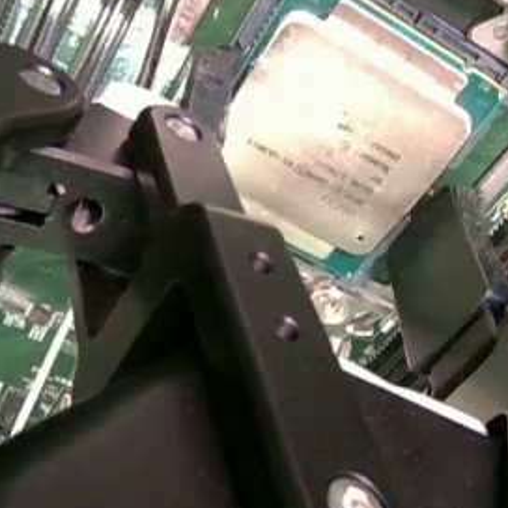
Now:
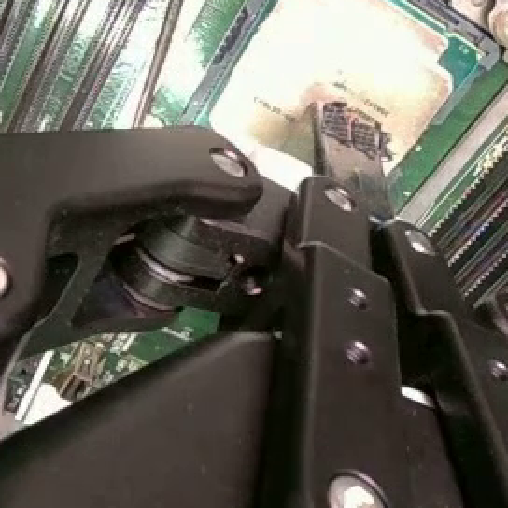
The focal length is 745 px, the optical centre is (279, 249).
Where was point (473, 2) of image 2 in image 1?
[495, 35]
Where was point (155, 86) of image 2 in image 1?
hidden
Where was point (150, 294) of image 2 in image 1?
moved
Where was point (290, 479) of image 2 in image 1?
on the gripper
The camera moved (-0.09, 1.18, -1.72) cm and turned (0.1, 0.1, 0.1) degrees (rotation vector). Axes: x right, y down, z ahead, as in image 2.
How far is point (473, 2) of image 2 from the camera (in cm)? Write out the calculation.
In image 1: (495, 35)
Lens distortion: small
Without the rotation = (495, 35) rotated by (-0.1, -0.1, -0.1) degrees = (493, 36)
Disparity in y = 36 - 2 = 34 px
Pixels from centre = 36 - 249 = -213 px
Depth = (focal length · move down - pixels from centre · move ahead) / disparity = (745 · 1.18 - (-213) · (-1.72)) / 34 = (879.1 - 366.36) / 34 = 512.74 / 34 = 15.1 cm
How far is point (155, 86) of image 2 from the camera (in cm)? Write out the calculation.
In image 1: hidden, so can't triangulate
Estimated depth ≈ 16.4 cm
